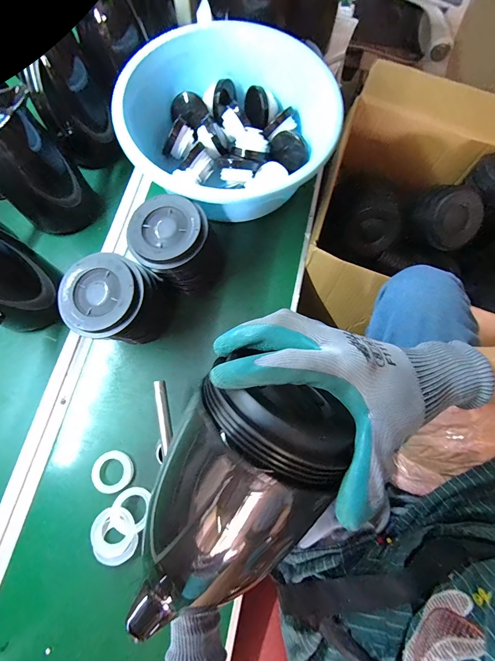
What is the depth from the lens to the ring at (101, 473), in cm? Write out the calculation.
Opposite edges: (112, 450), (112, 494)
Real span parallel to the image plane ≈ 6.7 cm
Span in the image = 494 - 450 = 44 px
Focal length ≈ 300 px
Distance = focal length · real span / span in the image = 300 · 6.7 / 44 = 45.7 cm
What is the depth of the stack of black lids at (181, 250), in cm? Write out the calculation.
Opposite edges: (134, 212), (223, 269)
Real span parallel to the image plane ≈ 17.8 cm
Span in the image = √((223 - 134)² + (269 - 212)²) = 106 px
Distance = focal length · real span / span in the image = 300 · 17.8 / 106 = 50.4 cm
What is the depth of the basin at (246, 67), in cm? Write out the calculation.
Opposite edges: (112, 121), (343, 121)
Real span parallel to the image plane ≈ 42.3 cm
Span in the image = 343 - 112 = 231 px
Distance = focal length · real span / span in the image = 300 · 42.3 / 231 = 54.9 cm
